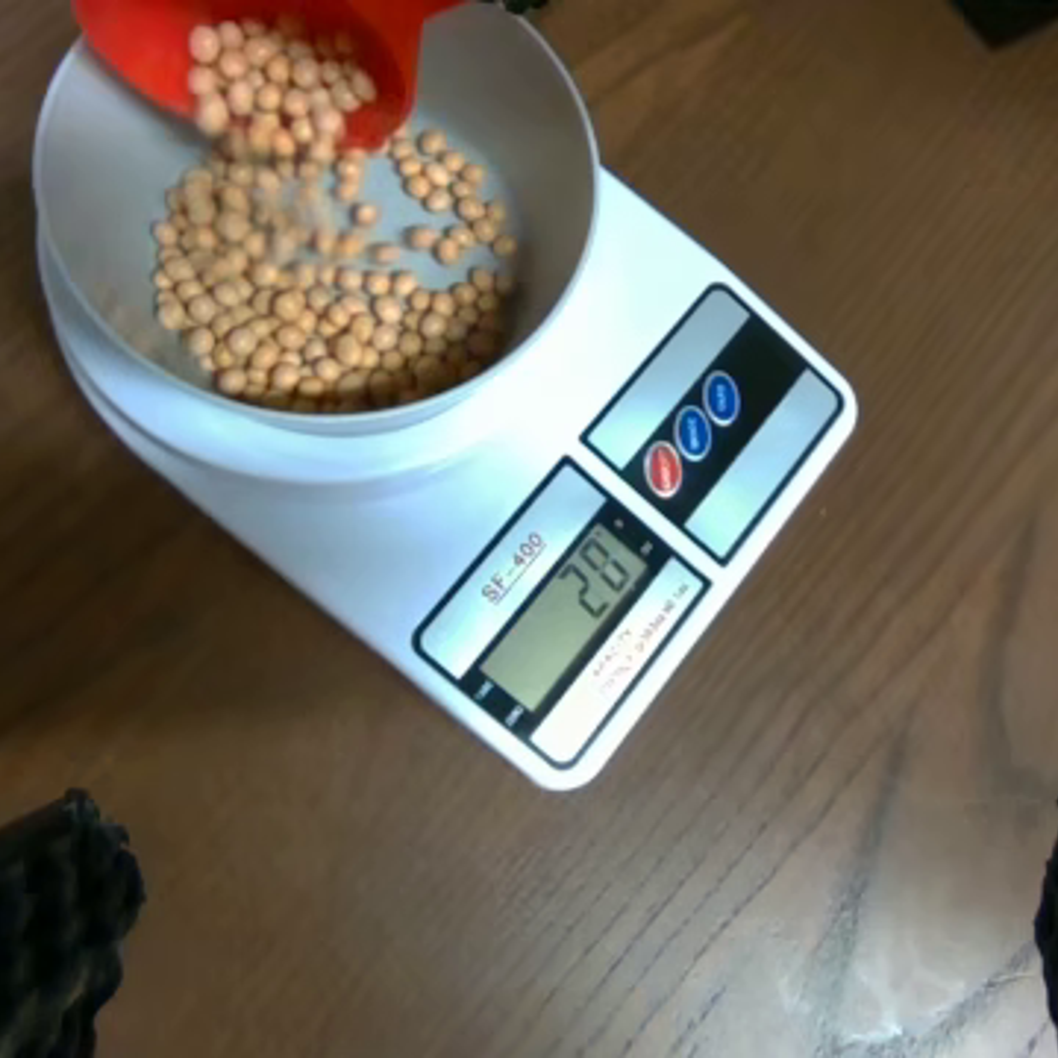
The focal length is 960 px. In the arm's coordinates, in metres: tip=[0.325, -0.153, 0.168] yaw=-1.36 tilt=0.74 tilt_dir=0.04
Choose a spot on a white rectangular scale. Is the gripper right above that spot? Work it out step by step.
White rectangular scale: pixel (533, 571)
Where the gripper would land: (493, 821)
Offset right in the picture ≈ 0.007 m
Offset up in the picture ≈ 0.066 m
Picture right, in the arm's axes = (cos(yaw), sin(yaw)) = (cos(-1.36), sin(-1.36)) = (0.209, -0.978)
Picture up, in the arm's axes = (-sin(yaw), cos(yaw)) = (0.978, 0.209)
Move = offset right * picture right + offset up * picture up = 0.007 * (0.209, -0.978) + 0.066 * (0.978, 0.209) = (0.066, 0.007) m
New position = tip + move = (0.325, -0.153) + (0.066, 0.007) = (0.391, -0.146) m
Distance to move = sqrt(0.066^2 + 0.007^2) = 0.066 m
Lined up (within 0.02 m)? 0.066 >= 0.02, so no
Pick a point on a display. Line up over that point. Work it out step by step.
Display: pixel (598, 574)
Where the gripper would land: (493, 821)
Offset right in the picture ≈ 0.025 m
Offset up in the picture ≈ 0.066 m
Picture right, in the arm's axes = (cos(yaw), sin(yaw)) = (cos(-1.36), sin(-1.36)) = (0.209, -0.978)
Picture up, in the arm's axes = (-sin(yaw), cos(yaw)) = (0.978, 0.209)
Move = offset right * picture right + offset up * picture up = 0.025 * (0.209, -0.978) + 0.066 * (0.978, 0.209) = (0.070, -0.011) m
New position = tip + move = (0.325, -0.153) + (0.070, -0.011) = (0.395, -0.164) m
Distance to move = sqrt(0.070^2 + (-0.011)^2) = 0.071 m
Lined up before moving (within 0.02 m)? 0.071 >= 0.02, so no
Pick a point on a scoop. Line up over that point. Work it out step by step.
Scoop: pixel (139, 69)
Where the gripper would land: (493, 821)
Offset right in the picture ≈ -0.087 m
Offset up in the picture ≈ 0.157 m
Picture right, in the arm's axes = (cos(yaw), sin(yaw)) = (cos(-1.36), sin(-1.36)) = (0.209, -0.978)
Picture up, in the arm's axes = (-sin(yaw), cos(yaw)) = (0.978, 0.209)
Move = offset right * picture right + offset up * picture up = -0.087 * (0.209, -0.978) + 0.157 * (0.978, 0.209) = (0.135, 0.118) m
New position = tip + move = (0.325, -0.153) + (0.135, 0.118) = (0.460, -0.035) m
Distance to move = sqrt(0.135^2 + 0.118^2) = 0.179 m
Lined up before moving (within 0.02 m)? 0.179 >= 0.02, so no
